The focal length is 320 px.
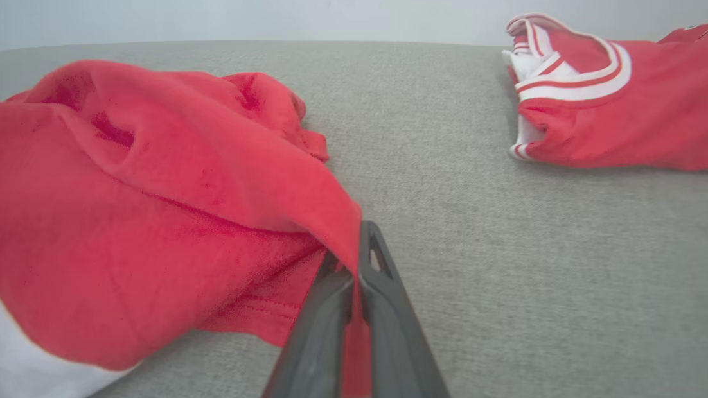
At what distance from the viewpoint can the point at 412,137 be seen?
20.0 cm

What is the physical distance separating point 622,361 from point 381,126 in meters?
0.174

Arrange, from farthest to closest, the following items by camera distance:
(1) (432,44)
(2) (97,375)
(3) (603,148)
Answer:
(1) (432,44) → (3) (603,148) → (2) (97,375)

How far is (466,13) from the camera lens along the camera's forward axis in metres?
0.457

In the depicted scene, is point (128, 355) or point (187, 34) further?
point (187, 34)

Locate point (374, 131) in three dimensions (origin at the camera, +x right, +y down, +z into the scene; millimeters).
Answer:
(14, -44, 206)

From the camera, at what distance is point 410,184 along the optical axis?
17.1 centimetres

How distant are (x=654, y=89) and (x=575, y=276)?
5.37 inches

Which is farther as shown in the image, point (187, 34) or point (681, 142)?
point (187, 34)

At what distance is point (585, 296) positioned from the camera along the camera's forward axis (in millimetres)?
123

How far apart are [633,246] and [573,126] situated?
68mm

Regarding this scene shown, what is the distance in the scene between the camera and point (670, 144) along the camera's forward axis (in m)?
0.153

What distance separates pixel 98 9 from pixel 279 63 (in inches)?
19.77

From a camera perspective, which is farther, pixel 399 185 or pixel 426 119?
pixel 426 119

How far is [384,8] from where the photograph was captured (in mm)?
475

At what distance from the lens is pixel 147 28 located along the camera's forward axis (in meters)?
0.569

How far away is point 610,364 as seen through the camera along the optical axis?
4.13 inches

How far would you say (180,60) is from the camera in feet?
1.040

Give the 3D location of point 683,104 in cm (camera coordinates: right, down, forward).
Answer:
(18.6, -5.4, 16.1)

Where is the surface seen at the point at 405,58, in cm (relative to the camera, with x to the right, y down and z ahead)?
(5.0, -13.5, 30.3)

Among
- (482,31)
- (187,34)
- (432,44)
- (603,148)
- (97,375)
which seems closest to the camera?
(97,375)

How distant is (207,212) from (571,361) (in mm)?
149

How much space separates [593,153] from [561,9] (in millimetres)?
401
